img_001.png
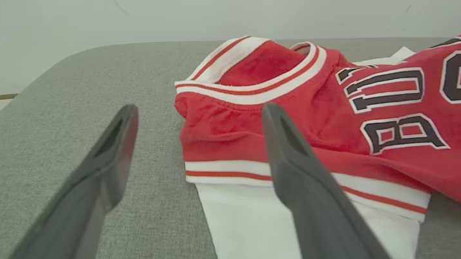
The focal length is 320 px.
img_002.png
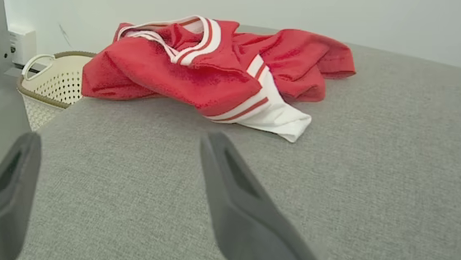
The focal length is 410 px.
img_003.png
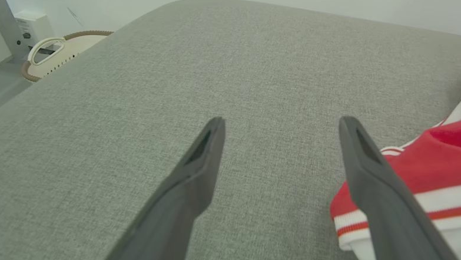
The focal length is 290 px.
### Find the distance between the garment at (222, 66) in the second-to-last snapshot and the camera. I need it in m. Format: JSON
{"result_m": 0.309}

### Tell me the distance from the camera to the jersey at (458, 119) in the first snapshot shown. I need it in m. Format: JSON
{"result_m": 0.235}

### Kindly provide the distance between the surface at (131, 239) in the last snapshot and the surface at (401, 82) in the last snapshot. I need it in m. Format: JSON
{"result_m": 0.254}

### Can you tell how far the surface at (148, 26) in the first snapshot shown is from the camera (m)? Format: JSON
{"result_m": 0.604}

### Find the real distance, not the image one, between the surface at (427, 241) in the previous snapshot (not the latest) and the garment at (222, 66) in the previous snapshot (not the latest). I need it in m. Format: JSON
{"result_m": 0.164}

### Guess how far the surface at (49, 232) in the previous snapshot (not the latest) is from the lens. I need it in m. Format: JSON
{"result_m": 0.246}

